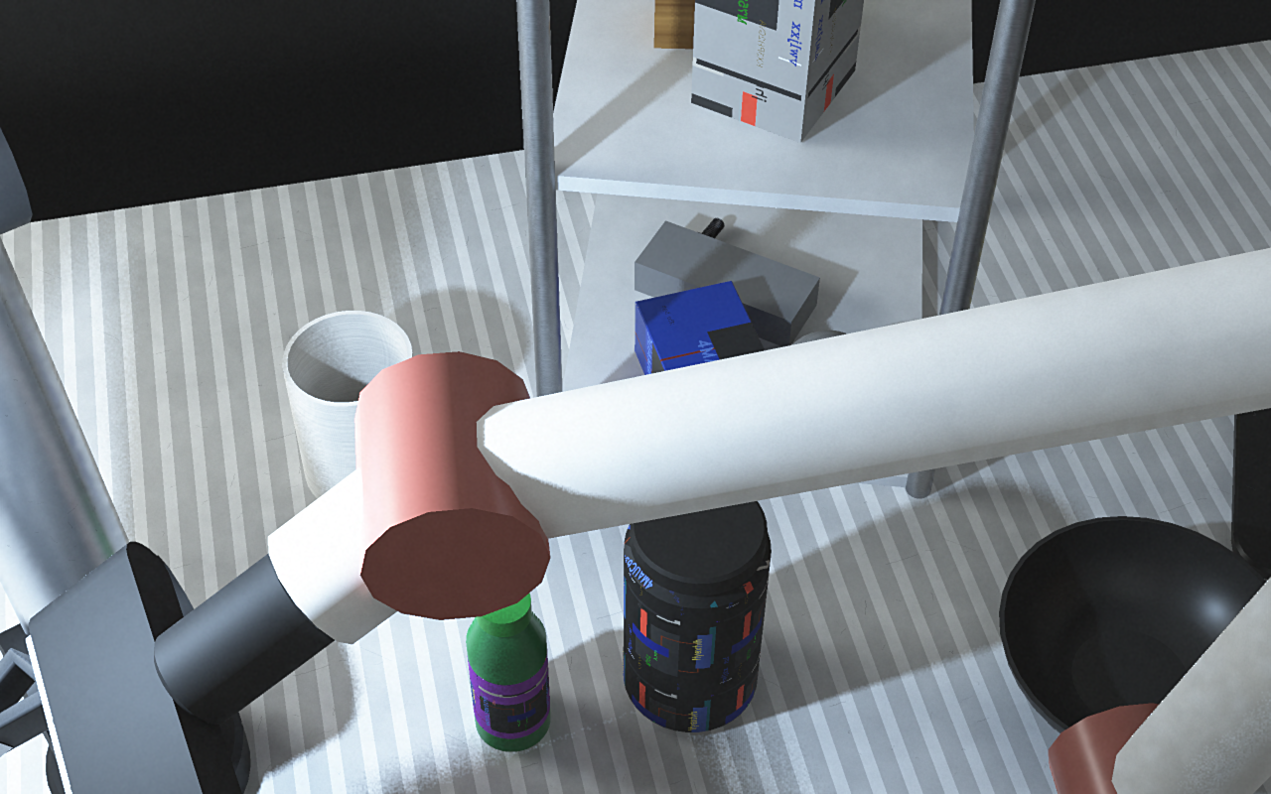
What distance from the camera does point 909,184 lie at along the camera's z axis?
100.6 cm

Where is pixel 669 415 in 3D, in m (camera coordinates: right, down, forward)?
(0.013, 0.007, 0.672)

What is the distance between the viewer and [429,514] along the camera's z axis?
0.67 meters

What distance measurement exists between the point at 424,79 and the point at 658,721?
0.62 metres

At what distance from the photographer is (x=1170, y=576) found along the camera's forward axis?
3.636 feet

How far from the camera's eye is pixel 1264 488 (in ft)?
3.84

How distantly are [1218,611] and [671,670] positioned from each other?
0.34 meters

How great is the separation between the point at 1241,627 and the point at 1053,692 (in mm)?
312

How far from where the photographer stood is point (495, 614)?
969 mm

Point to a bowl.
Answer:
(1116, 613)

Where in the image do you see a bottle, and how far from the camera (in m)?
(509,677), 0.992 m

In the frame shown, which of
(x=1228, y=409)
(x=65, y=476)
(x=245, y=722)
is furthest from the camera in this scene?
(x=245, y=722)

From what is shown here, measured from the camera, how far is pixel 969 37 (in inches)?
42.95

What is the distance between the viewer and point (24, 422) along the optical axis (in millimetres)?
840

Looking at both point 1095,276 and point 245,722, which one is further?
point 1095,276

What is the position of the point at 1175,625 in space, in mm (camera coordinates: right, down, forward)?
(327, 139, 1105)

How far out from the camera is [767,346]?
1.25 m

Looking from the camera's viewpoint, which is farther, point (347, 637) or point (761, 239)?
point (761, 239)

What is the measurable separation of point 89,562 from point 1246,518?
70.6cm
